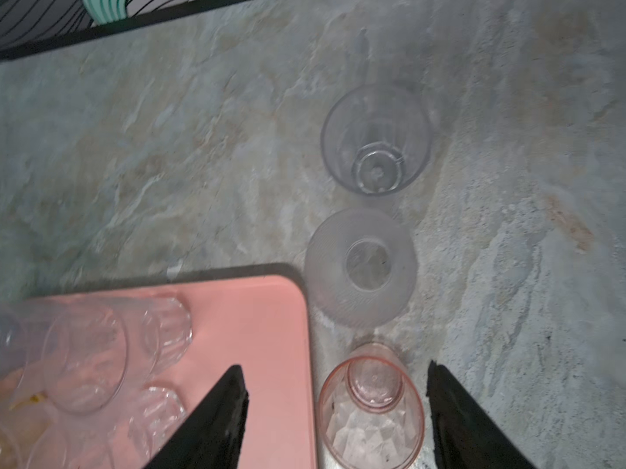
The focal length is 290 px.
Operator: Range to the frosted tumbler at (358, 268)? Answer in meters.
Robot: 0.302 m
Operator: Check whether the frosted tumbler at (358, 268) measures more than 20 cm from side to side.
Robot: nope
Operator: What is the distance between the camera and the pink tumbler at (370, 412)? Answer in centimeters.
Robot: 21.6 cm
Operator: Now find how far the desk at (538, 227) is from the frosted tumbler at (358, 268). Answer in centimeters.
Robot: 17.6 cm
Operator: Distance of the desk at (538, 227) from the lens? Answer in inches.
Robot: 11.1 in
